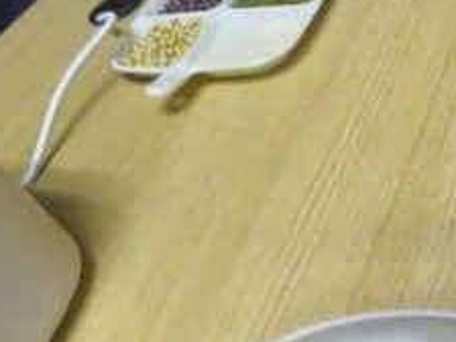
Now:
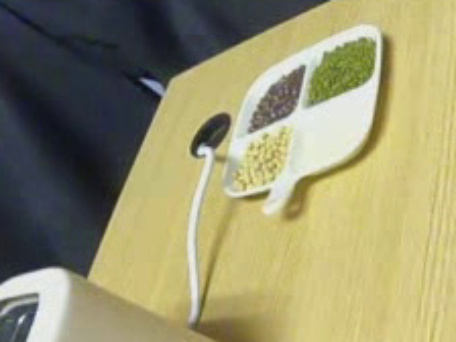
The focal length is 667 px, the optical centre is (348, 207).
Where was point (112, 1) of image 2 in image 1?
out of view
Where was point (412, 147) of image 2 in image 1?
[329, 82]
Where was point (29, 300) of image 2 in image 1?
out of view
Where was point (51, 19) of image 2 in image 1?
out of view
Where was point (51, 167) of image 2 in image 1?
out of view
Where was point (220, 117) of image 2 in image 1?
out of view
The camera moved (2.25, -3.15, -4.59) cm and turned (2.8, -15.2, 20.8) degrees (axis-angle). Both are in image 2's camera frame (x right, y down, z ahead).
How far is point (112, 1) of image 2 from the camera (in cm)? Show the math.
Same point in image 1: out of view, so can't triangulate
Depth by eye ≈ 91.6 cm
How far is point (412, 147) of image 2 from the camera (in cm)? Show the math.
Same point in image 1: (329, 82)
Lens distortion: too large to triangulate
Depth by eye ≈ 46.0 cm
